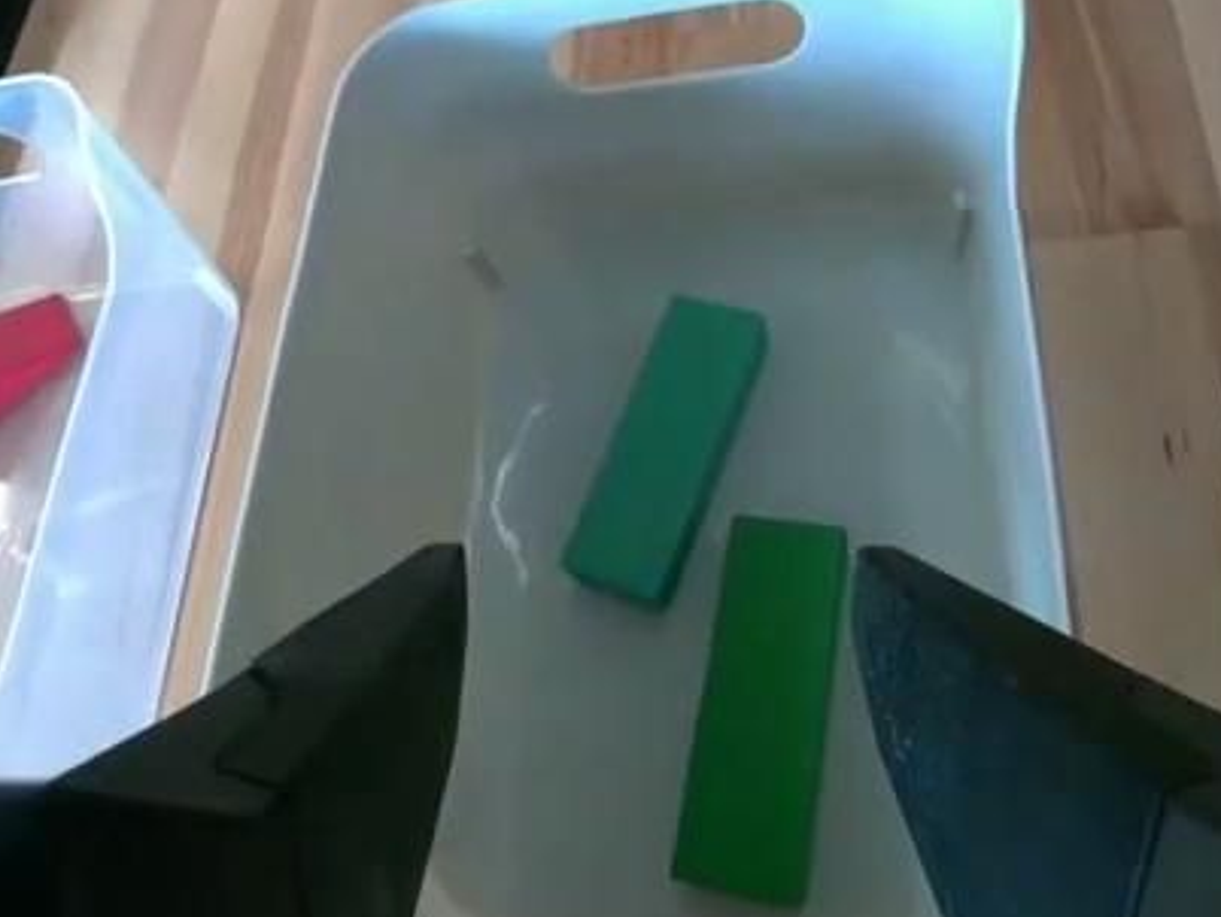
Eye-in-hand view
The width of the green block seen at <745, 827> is 26 mm.
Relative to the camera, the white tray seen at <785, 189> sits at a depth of 256 mm.
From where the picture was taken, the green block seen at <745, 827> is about 194 mm away.
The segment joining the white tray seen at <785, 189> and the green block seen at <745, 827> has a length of 155 mm.
